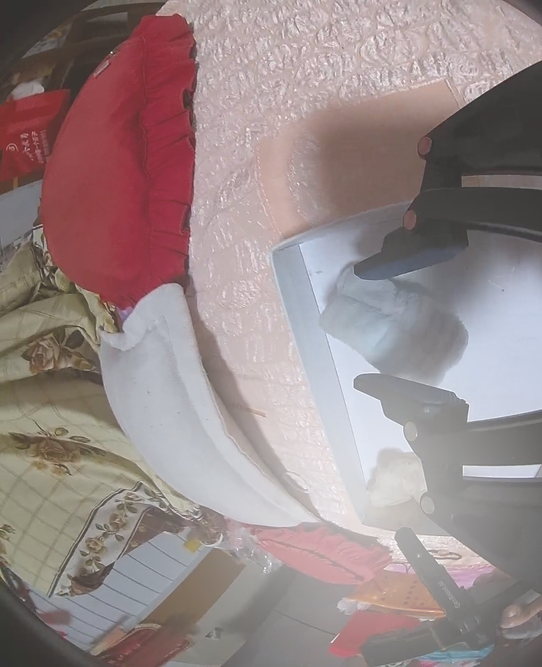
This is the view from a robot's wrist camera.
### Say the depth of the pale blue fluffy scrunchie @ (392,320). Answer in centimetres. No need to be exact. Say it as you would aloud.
Twelve centimetres.

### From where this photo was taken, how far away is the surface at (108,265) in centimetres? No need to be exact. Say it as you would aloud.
Twenty-two centimetres.

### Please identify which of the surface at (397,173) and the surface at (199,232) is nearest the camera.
The surface at (397,173).

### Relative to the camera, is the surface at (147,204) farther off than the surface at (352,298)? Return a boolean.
True

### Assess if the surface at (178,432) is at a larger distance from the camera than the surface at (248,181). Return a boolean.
True

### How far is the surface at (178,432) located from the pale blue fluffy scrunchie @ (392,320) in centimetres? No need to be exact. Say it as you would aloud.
Twenty-three centimetres.

